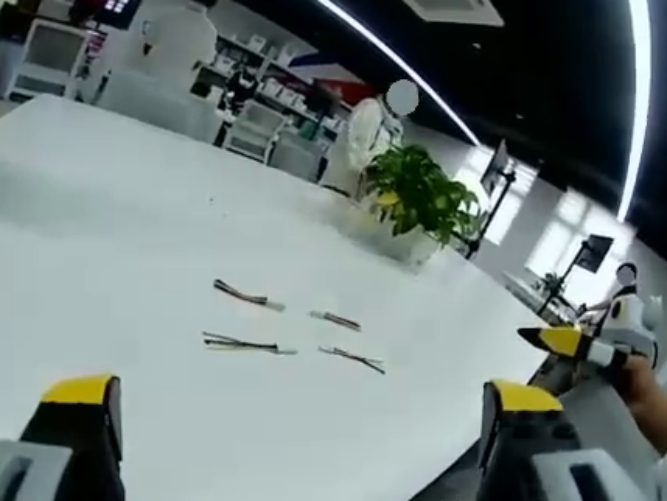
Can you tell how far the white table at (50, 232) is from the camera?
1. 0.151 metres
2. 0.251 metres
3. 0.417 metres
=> 2.
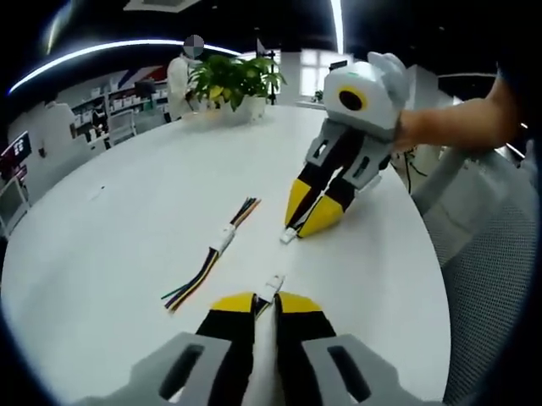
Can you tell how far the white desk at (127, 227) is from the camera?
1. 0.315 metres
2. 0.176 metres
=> 2.
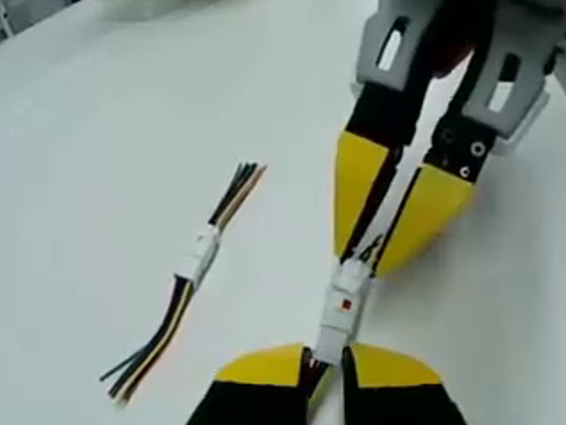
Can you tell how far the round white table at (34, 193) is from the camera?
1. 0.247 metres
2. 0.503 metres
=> 1.
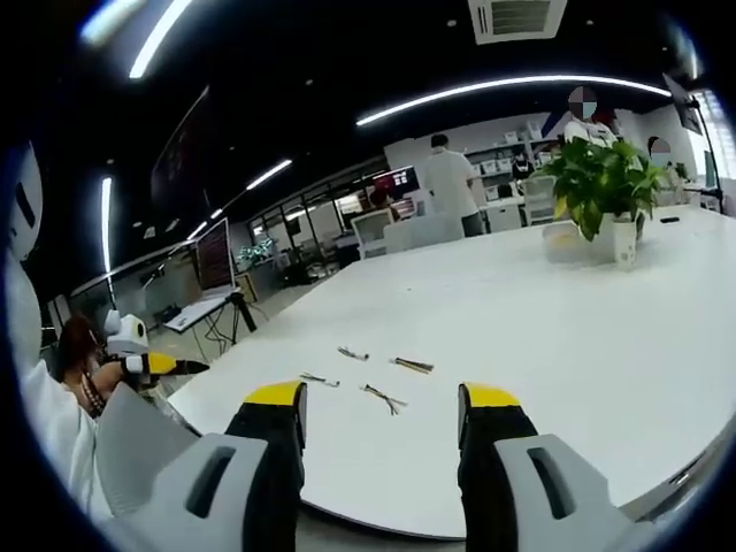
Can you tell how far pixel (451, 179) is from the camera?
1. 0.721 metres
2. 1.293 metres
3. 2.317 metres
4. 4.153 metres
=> 3.
